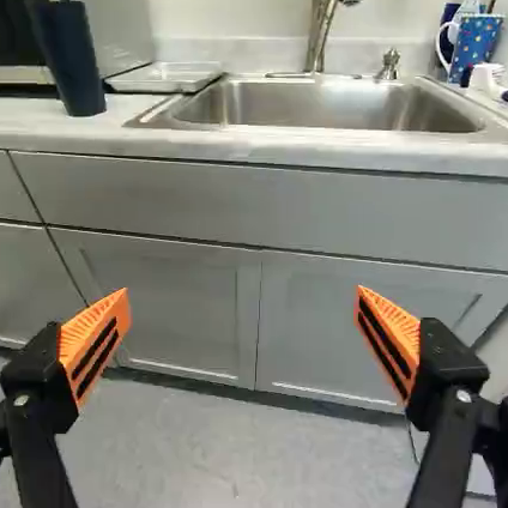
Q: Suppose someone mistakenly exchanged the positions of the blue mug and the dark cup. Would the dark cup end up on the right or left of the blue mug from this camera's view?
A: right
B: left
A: A: right
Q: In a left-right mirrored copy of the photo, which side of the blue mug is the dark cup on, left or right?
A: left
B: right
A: B: right
